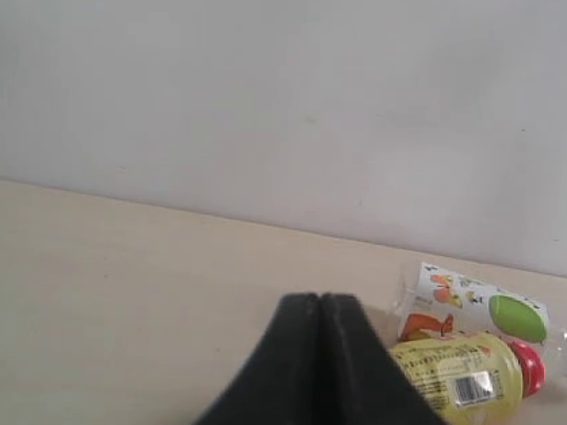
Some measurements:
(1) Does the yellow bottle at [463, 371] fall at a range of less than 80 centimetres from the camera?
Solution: yes
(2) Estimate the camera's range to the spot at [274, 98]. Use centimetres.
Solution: 65.0 centimetres
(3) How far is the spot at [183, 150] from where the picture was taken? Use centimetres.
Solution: 67.5 centimetres
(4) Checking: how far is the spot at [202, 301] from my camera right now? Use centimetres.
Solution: 56.1 centimetres
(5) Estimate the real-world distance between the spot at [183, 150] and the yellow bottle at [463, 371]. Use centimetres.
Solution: 35.7 centimetres
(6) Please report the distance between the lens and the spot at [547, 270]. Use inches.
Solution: 30.8 inches
